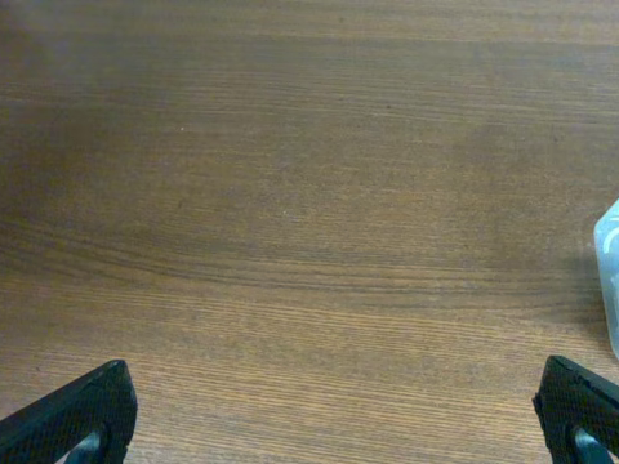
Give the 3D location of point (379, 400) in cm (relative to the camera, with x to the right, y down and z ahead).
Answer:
(4.5, 10.7, 26.4)

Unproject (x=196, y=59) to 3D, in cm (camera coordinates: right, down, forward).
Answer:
(-11.3, -17.4, 43.1)

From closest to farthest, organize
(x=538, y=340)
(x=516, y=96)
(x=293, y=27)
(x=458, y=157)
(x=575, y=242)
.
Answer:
(x=538, y=340) → (x=575, y=242) → (x=458, y=157) → (x=516, y=96) → (x=293, y=27)

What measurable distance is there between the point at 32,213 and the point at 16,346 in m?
0.113

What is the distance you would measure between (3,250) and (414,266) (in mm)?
327

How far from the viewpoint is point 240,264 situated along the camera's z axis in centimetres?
32.0

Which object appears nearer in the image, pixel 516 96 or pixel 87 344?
pixel 87 344

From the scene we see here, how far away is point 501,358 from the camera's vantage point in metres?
0.265

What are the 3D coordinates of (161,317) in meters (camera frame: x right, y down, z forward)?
(-0.106, 0.062, 0.309)

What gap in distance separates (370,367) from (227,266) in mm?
129

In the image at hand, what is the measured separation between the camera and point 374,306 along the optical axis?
0.292m

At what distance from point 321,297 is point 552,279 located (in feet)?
0.541

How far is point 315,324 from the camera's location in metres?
0.292

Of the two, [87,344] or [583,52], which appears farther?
[583,52]

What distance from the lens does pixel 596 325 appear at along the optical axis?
266 millimetres

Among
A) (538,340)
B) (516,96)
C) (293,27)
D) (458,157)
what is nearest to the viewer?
(538,340)

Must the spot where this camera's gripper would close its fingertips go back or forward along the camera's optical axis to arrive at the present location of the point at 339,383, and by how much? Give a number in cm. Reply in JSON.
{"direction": "forward", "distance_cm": 17.7}

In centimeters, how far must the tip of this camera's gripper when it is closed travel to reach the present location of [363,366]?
19.0

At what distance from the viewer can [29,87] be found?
17.34 inches

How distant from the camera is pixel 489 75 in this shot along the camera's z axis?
0.378 metres

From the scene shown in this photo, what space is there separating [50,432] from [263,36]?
0.435 metres

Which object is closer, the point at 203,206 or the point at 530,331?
the point at 530,331

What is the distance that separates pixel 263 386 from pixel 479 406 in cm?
13.8

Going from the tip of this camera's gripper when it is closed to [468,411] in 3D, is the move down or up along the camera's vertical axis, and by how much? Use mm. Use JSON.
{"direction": "down", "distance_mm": 79}

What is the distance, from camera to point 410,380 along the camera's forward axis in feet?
0.875

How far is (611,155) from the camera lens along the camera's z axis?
32.3cm

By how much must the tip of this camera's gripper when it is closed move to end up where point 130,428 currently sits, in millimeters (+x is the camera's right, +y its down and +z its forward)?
(-47, 11, 2)
